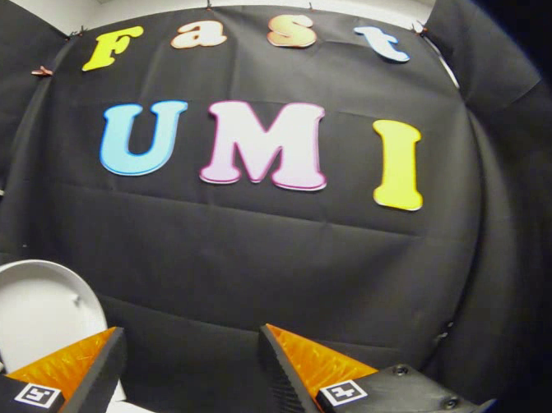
### So how far away from us is the white lid at (34, 312) in this picture?
269 mm from the camera.

### How far away does the spot at pixel (416, 293) sit from the point where this was shot?
Around 671 mm.

### Which sits closer to the camera, the spot at pixel (82, 211) or the spot at pixel (70, 309), in this frame?
Pretty sure it's the spot at pixel (70, 309).

### Range to the spot at pixel (164, 274)?
About 691 mm from the camera.

### Compute the norm of the vector from the spot at pixel (164, 274) to the white lid at (34, 312).
Somewhere around 426 mm.

### What's the z-distance of the spot at pixel (30, 184) from the camera?
Approximately 804 mm.

### What distance separates the spot at pixel (244, 180) from the camera?
762 mm from the camera.

### I'm wondering how far the spot at pixel (244, 180) is from the spot at pixel (30, 184).
Straight line: 948 mm.

